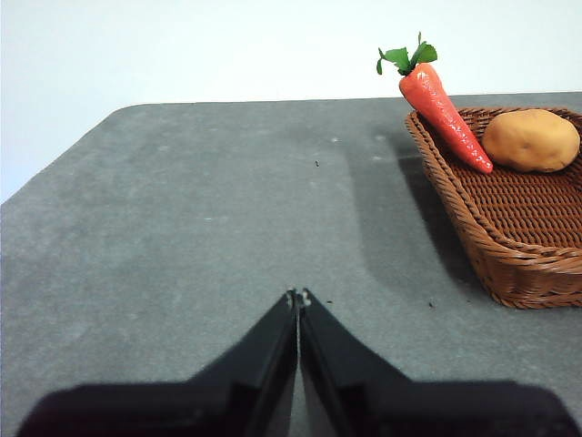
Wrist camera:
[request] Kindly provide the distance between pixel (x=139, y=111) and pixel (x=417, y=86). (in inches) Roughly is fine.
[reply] 19 inches
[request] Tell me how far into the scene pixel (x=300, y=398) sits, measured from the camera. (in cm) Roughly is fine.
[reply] 24 centimeters
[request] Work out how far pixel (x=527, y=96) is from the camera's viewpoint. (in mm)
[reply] 718 millimeters
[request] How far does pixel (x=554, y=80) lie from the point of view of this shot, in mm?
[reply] 730 millimeters
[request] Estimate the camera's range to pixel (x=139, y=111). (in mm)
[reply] 709 millimeters
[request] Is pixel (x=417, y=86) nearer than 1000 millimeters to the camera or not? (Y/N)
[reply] Y
